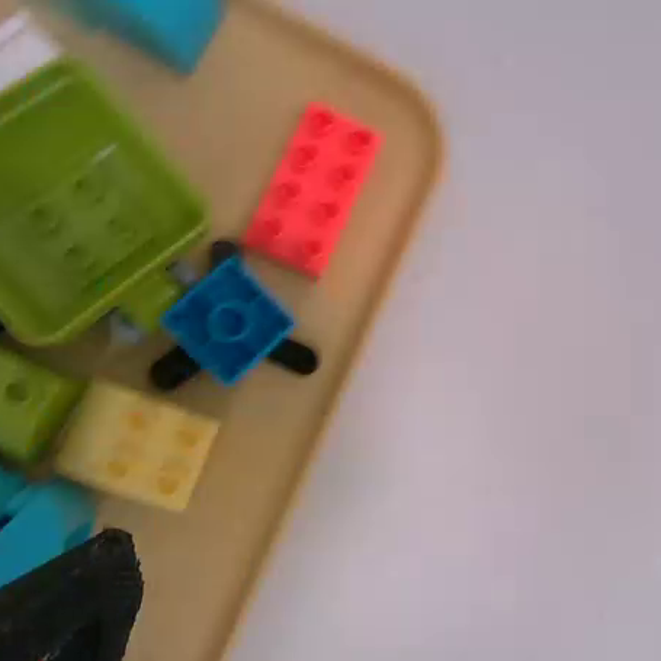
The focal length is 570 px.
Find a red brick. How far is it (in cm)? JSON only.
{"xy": [314, 191], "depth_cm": 21.4}
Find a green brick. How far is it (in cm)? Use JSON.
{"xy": [5, 397], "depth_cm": 16.7}
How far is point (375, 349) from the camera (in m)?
0.23
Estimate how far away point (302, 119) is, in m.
0.22
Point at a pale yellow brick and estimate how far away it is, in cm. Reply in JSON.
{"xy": [137, 445], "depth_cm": 18.5}
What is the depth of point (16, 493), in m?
0.18
